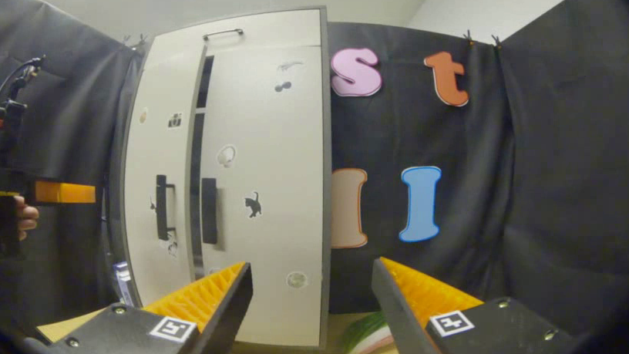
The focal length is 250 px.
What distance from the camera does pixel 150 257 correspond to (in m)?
0.477

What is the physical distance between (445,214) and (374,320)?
500 millimetres

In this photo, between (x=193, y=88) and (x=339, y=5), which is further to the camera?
(x=339, y=5)

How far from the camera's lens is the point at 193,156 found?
0.480 metres

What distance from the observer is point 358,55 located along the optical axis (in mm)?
847

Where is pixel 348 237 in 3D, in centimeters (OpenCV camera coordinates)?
(12.0, 24.2, 83.4)

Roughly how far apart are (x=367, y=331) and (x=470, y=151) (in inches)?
31.38

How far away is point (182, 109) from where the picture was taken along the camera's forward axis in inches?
19.37

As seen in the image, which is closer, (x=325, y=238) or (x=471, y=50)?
(x=325, y=238)

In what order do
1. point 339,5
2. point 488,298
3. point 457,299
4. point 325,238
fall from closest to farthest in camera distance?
point 457,299 → point 325,238 → point 488,298 → point 339,5

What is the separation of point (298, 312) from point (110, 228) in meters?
1.052

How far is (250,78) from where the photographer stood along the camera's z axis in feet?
1.613

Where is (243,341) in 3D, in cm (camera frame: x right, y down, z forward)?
(-16.5, 45.2, 45.2)

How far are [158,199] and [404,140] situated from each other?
0.786 meters

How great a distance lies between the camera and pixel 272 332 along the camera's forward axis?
17.67 inches

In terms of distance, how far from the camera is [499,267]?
76.7 centimetres

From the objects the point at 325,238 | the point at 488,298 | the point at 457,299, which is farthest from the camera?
the point at 488,298

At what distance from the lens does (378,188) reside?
2.739ft

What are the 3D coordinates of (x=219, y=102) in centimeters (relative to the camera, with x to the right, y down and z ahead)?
(-20.9, -18.4, 48.9)

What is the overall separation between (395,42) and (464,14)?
909 mm

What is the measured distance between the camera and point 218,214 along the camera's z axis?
0.469 meters

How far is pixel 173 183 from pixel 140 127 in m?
0.201

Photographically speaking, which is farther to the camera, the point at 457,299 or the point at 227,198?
the point at 227,198
